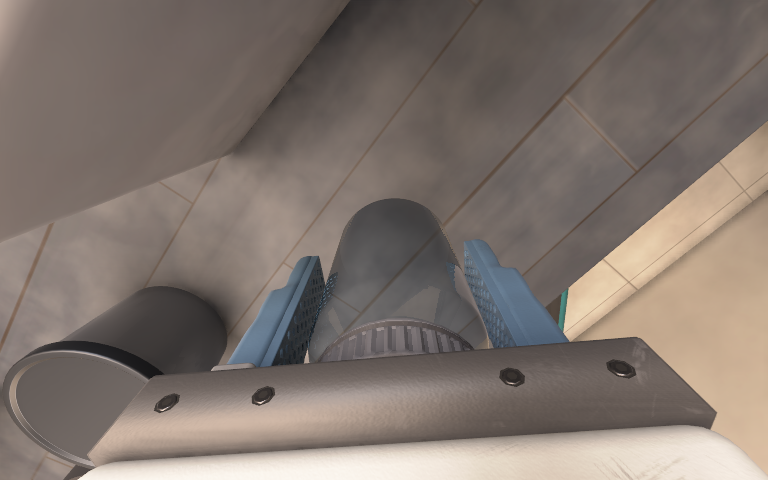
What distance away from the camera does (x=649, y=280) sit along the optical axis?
1.119 m

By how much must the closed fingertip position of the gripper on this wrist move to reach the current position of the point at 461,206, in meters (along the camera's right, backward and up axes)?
(0.054, -0.089, 0.038)

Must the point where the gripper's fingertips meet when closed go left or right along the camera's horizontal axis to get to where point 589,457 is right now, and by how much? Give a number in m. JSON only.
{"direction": "right", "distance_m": 0.026}

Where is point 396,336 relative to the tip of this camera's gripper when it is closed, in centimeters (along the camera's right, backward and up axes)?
(-0.1, 6.7, -1.5)

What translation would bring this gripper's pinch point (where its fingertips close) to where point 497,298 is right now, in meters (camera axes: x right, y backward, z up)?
(0.034, 0.051, -0.007)

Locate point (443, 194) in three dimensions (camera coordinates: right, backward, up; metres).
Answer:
(0.044, -0.249, 0.034)

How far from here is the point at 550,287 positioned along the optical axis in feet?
0.918

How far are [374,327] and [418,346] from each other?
17 millimetres

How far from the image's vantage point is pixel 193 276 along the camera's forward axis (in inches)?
11.02

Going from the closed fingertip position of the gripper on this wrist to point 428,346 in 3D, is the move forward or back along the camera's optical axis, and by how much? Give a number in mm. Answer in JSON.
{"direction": "back", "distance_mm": 69}

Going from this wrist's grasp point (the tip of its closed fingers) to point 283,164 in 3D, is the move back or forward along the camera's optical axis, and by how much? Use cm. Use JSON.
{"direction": "forward", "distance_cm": 7.8}

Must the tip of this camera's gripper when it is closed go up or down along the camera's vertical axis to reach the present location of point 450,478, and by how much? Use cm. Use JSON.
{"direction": "down", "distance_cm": 2.3}

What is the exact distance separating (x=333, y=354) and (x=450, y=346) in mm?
35

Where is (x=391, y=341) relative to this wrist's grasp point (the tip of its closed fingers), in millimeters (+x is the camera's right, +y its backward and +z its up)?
(-2, 69, -16)

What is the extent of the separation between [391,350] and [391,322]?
0.012m

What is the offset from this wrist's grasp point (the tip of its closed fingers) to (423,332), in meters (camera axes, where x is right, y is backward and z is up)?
(0.007, 0.064, -0.015)

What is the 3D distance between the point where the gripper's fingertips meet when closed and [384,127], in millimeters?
112

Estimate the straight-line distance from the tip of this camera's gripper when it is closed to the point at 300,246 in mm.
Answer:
126

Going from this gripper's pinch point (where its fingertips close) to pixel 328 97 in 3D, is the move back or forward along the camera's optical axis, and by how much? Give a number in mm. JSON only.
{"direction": "forward", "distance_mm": 60}

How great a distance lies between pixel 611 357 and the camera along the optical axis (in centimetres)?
6.8
